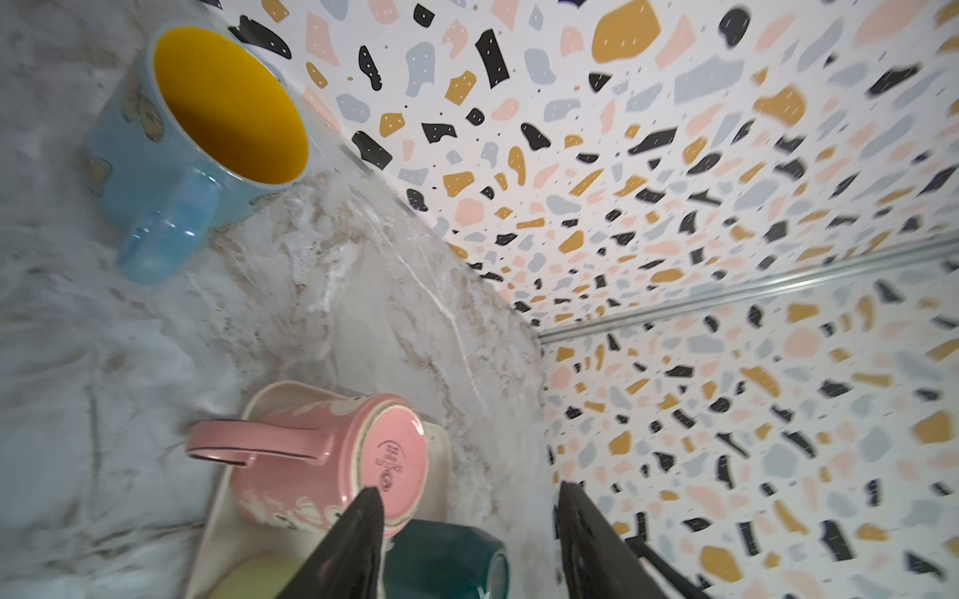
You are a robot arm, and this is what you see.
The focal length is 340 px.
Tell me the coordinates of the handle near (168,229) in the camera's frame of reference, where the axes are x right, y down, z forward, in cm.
-15.8, -4.1, 17.4

